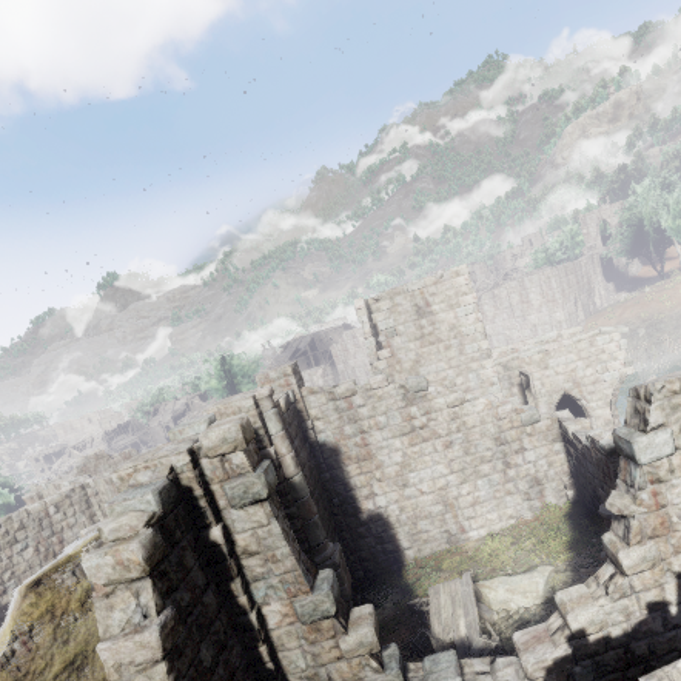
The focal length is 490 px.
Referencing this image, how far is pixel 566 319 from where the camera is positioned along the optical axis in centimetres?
4519

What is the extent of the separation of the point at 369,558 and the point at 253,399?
9.09 meters

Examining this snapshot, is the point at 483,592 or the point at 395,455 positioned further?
the point at 395,455

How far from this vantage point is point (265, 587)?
27.6ft

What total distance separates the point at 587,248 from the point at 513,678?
6832 cm

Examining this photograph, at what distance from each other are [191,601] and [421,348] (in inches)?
641

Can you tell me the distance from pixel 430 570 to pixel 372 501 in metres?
3.21

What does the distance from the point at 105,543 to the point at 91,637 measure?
30.5 feet

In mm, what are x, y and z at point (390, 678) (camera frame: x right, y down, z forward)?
(899, 6128, 8194)

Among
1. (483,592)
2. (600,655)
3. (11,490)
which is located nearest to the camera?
(600,655)

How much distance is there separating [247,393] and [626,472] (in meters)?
9.05

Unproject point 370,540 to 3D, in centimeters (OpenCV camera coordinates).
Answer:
(115, 749, 1762)

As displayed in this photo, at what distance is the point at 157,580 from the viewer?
665 centimetres

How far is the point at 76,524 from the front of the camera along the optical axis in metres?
23.1

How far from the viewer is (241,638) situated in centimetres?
811

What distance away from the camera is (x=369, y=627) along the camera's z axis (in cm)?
832

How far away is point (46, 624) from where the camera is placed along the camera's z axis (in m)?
12.9

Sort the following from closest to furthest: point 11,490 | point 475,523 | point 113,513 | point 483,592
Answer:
point 113,513, point 483,592, point 475,523, point 11,490

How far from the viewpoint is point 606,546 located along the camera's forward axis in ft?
27.4

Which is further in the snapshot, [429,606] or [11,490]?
[11,490]

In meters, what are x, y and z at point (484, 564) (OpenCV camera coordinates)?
(4.84, 7.54, 15.30)

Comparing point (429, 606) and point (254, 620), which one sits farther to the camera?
point (429, 606)

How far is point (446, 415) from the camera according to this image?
1712 cm
